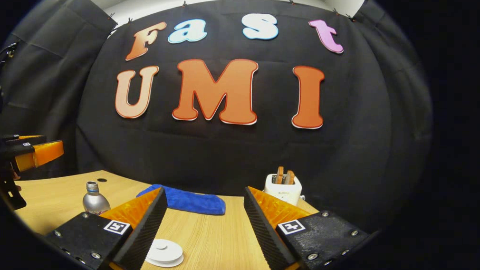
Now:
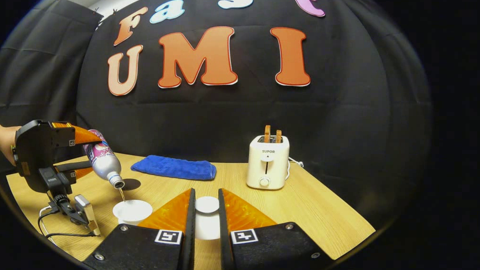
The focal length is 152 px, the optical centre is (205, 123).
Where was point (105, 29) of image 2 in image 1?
[118, 39]
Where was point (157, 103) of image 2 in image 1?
[168, 134]
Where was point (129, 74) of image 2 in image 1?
[140, 96]
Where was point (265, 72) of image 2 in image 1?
[282, 113]
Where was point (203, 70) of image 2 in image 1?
[222, 106]
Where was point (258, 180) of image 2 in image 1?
hidden
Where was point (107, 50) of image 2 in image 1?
[118, 63]
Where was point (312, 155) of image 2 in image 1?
[313, 190]
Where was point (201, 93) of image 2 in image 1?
[217, 129]
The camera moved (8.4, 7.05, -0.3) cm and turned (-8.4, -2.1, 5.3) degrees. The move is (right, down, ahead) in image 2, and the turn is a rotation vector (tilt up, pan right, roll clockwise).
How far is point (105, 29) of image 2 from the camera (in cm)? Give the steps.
Same point in image 1: (118, 39)
Lens distortion: too large to triangulate
Depth ≈ 82.2 cm
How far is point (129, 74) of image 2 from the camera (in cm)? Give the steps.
Same point in image 1: (140, 96)
Lens distortion: too large to triangulate
Depth ≈ 70.7 cm
